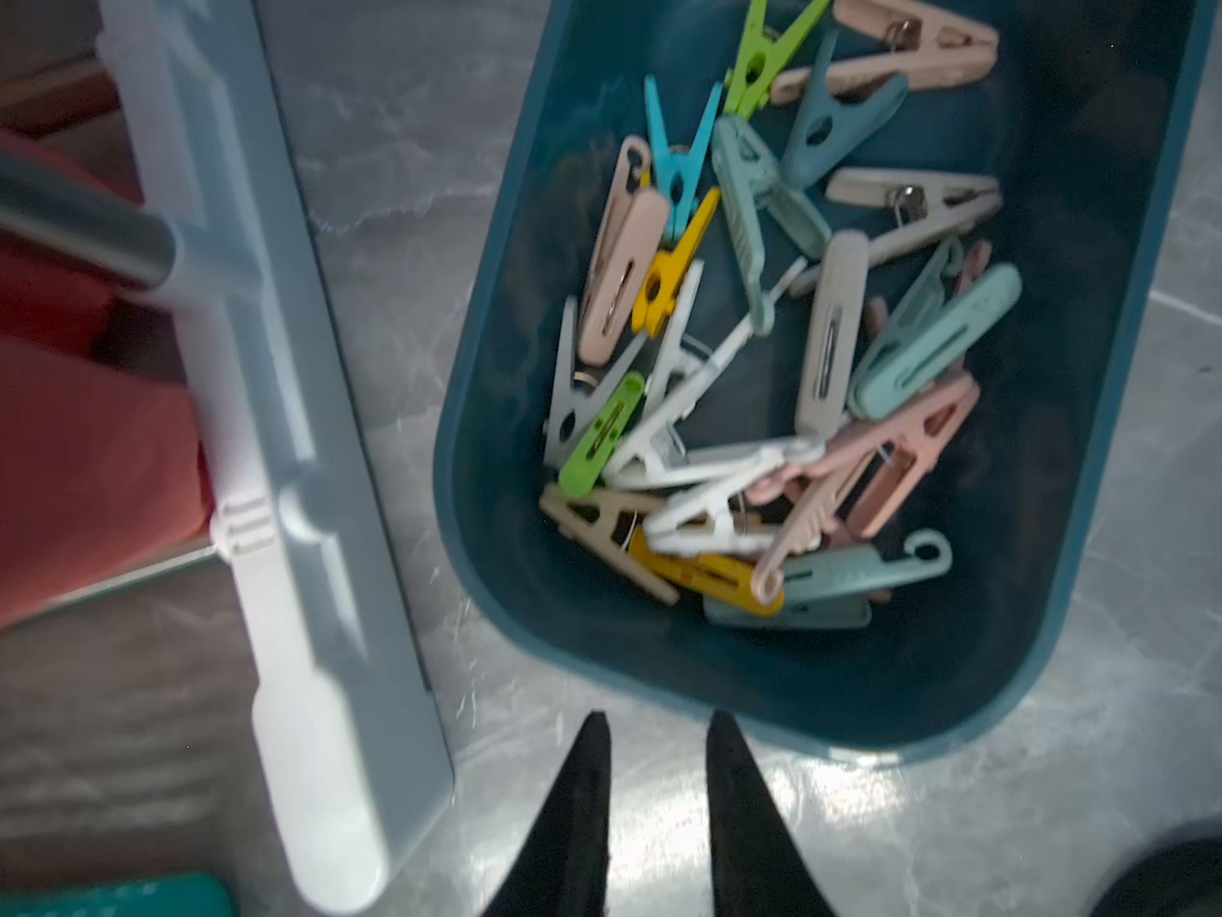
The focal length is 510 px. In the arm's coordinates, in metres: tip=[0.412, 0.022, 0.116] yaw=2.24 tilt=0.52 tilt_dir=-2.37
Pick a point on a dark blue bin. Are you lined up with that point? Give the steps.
Dark blue bin: at (1109, 396)
Spot straight below the gripper: (674, 641)
Gap right in the image ≈ 0.108 m
Gap up in the image ≈ 0.065 m
Image right, in the arm's axes = (cos(yaw), sin(yaw)) = (cos(2.24), sin(2.24)) = (-0.620, 0.784)
Image up, in the arm's axes = (-sin(yaw), cos(yaw)) = (-0.784, -0.620)
Move = gap right · image right + gap up · image up = 0.108 · (-0.620, 0.784) + 0.065 · (-0.784, -0.620) = (-0.118, 0.044) m
Target = tip + move = (0.412, 0.022) + (-0.118, 0.044) = (0.294, 0.066) m
Length of the move = √((-0.118)² + 0.044²) = 0.126 m
Lined up (within 0.02 m)? 0.126 ≥ 0.02, so no
